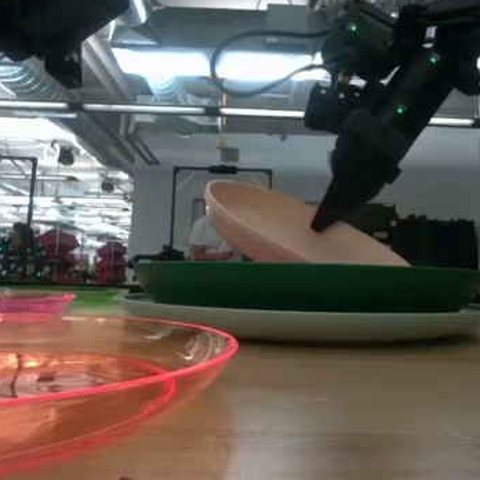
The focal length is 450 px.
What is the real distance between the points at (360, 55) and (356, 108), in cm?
11.6
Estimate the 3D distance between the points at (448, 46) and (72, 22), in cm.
34.9
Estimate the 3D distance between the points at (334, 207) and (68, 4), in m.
0.281
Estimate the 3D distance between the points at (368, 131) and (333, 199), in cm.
9.4
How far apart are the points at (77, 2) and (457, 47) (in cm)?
34.8
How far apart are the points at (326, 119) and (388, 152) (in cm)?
11.1
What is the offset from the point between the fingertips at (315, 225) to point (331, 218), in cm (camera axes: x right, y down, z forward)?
1.5, -0.7, -0.9
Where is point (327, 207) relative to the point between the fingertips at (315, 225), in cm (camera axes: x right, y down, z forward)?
1.1, -1.8, -1.0
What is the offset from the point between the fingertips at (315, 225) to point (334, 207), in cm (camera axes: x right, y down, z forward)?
1.8, -1.8, -1.2
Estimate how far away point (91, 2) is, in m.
0.333
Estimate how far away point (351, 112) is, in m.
0.368
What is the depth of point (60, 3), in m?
0.331
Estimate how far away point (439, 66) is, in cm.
42.8
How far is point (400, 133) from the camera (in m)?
0.361
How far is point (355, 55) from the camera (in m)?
0.456
